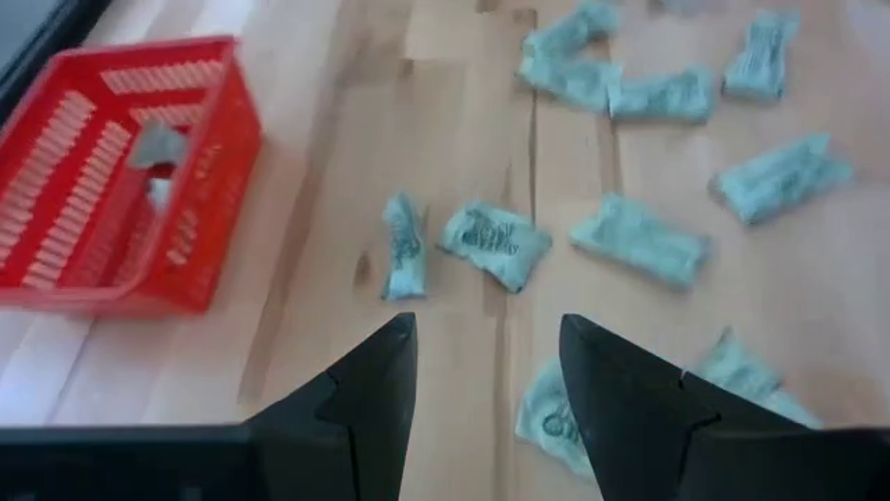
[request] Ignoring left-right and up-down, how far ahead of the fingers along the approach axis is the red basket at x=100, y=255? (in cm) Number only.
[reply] 13.7
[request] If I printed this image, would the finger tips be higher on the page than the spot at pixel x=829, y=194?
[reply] no
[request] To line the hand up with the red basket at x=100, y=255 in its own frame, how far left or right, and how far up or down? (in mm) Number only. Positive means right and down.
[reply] [-205, 30]
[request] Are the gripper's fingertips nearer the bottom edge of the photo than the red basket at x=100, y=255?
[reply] yes
